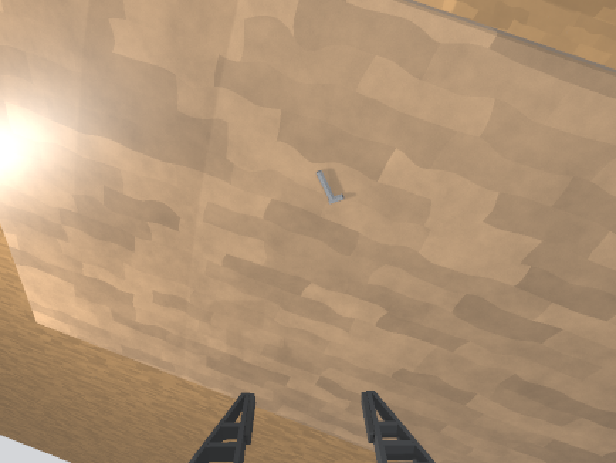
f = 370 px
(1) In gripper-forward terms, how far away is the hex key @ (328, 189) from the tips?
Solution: 0.309 meters
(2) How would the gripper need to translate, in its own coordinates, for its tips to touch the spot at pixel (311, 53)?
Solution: right 0.007 meters; up 0.110 meters; forward 0.293 meters
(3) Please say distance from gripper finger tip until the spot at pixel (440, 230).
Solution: 0.338 meters
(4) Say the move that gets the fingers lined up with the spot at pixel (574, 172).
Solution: right 0.252 meters; up 0.012 meters
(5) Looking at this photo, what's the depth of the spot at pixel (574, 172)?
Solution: 0.345 meters
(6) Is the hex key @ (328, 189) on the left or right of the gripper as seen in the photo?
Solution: right
